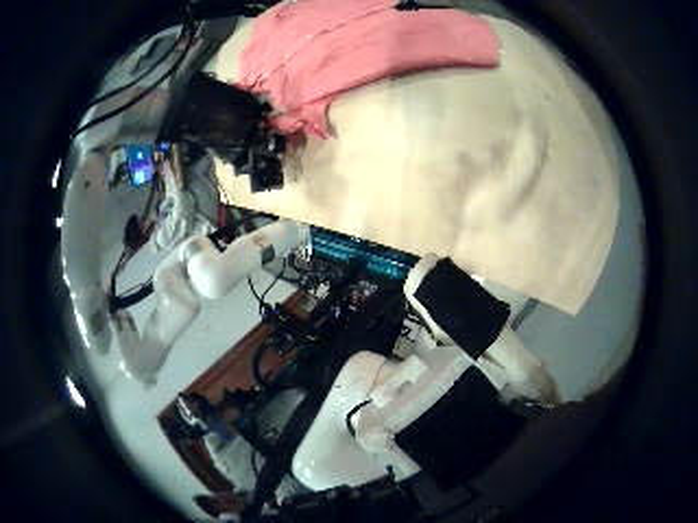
i need the depth for point x=480, y=164
(Unit: mm) Roughly is fine. Just the number.
=> 173
How far apart, point to point, are point x=480, y=164 and point x=472, y=175? (Unit: mm) Roughly is fine. Just the number.
=> 23
How much distance separates the camera from point x=367, y=129? (Unit: mm) Roughly is fine. Just the number.
=> 234
How far apart, point to point, are point x=389, y=236 and point x=367, y=129? (Unit: mm) Roughly is fine. Just the number.
=> 200
how much further is point x=315, y=212 than point x=404, y=192 from the cam
(Unit: mm) Roughly is fine. Just the number.
=> 122
Could you estimate how far point x=424, y=120 is from the camera? (Unit: mm) Roughly is fine. Just the number.
=> 185
